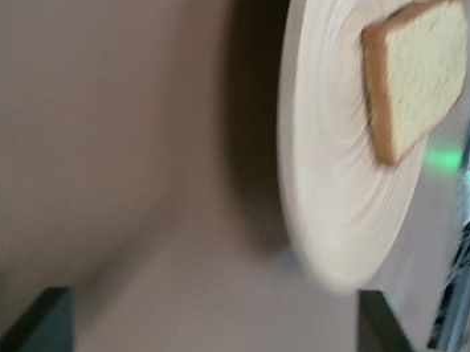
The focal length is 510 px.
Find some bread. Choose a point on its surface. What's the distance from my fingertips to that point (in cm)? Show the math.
Where the fingertips would meet: at (216, 302), depth: about 16.4 cm
Bread: at (413, 49), depth: about 37.4 cm
Ahead = object depth - fingertip depth = 37.4 - 16.4 = 21.0 cm
Right of the fingertips: about 13.1 cm
Down from the fingertips: about -10.6 cm
Total distance = sqrt(ahead^2 + right^2 + down^2) = sqrt(21.0^2 + 13.1^2 + (-10.6)^2) = 26.9 cm
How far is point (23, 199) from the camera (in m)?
0.161
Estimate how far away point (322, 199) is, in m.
0.308
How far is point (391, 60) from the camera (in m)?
0.346
